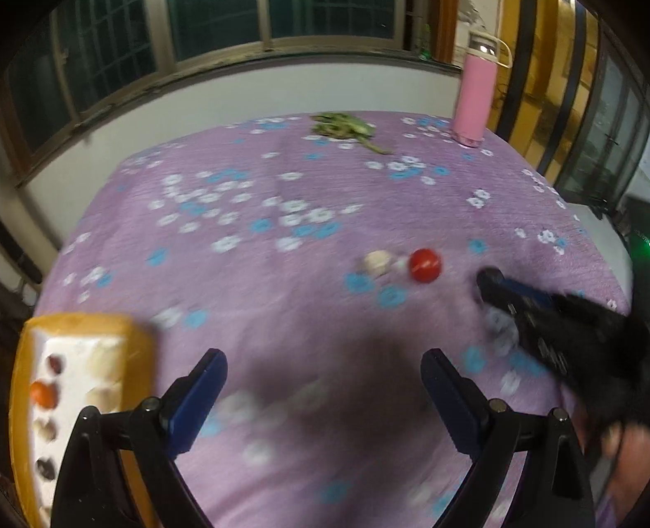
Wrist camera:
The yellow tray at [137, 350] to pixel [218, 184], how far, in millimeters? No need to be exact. My estimate is 243 mm.
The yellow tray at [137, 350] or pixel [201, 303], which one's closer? The yellow tray at [137, 350], it seems.
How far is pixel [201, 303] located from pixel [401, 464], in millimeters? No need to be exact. 199 mm or so.
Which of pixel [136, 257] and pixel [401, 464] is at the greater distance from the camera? The more distant is pixel [136, 257].
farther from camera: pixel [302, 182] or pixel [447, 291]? Pixel [302, 182], by depth.
